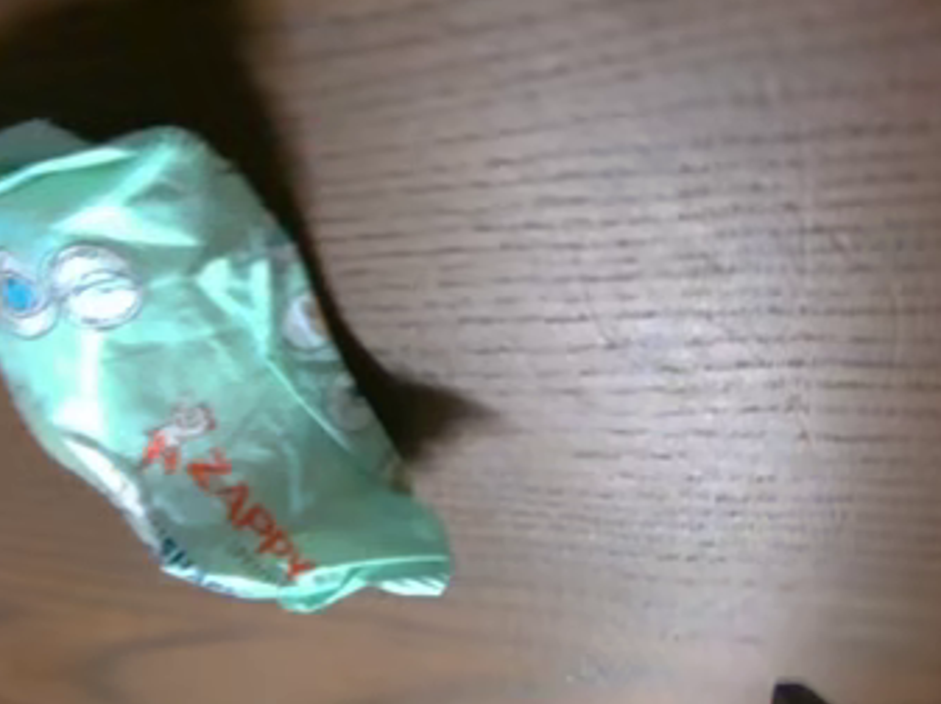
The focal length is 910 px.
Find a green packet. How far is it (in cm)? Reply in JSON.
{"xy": [124, 272], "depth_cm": 13.5}
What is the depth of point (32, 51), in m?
0.15
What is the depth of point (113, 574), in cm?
26.0
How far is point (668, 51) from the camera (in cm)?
12.6
